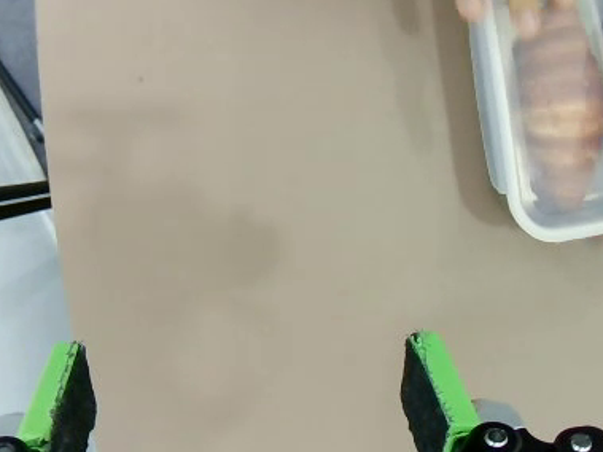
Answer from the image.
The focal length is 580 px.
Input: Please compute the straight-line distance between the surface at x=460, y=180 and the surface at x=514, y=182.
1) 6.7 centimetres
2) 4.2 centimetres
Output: 2
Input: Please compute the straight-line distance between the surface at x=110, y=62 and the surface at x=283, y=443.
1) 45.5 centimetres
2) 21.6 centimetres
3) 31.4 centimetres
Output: 3
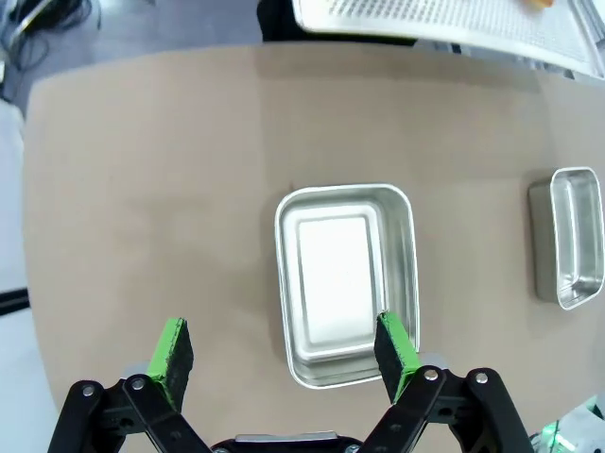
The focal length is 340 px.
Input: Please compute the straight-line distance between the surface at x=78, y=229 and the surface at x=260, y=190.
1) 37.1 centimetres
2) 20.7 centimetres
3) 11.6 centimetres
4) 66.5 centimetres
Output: 2
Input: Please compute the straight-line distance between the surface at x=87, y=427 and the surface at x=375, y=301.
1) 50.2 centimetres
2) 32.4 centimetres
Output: 2
